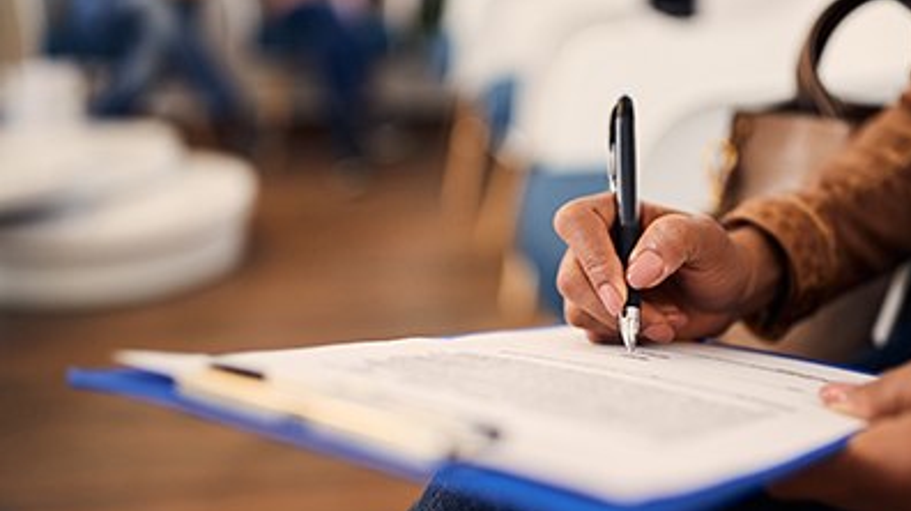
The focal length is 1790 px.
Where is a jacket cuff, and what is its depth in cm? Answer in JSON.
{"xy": [794, 254], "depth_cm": 111.6}
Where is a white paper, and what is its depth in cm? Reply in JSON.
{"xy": [587, 406], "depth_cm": 82.4}
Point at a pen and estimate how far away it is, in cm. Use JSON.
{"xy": [624, 208], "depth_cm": 101.9}
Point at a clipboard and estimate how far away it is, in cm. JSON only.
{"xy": [468, 468], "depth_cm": 77.6}
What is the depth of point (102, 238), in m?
3.02
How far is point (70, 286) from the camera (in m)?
3.03
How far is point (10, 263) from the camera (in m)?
3.04
